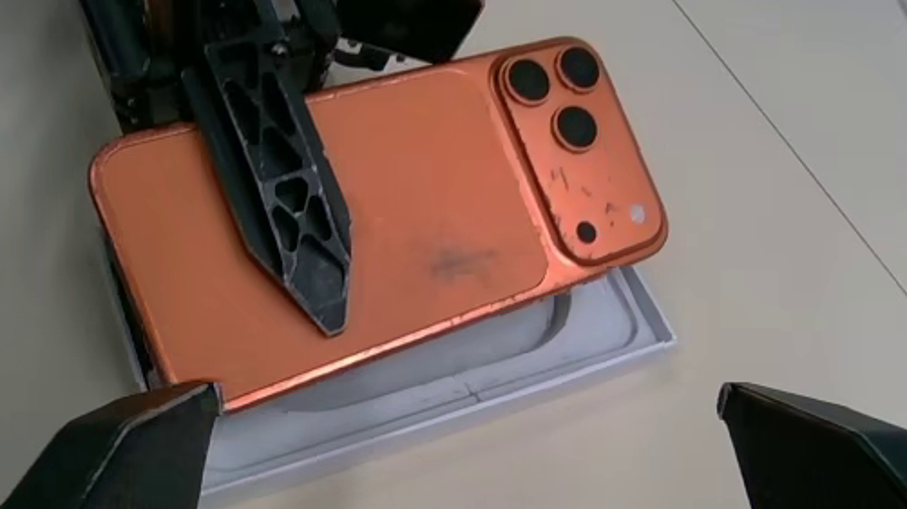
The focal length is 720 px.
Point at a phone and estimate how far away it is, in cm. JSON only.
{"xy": [491, 171], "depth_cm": 22.0}
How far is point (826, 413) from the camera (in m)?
0.081
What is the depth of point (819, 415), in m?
0.080
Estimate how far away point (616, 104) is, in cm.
24.0
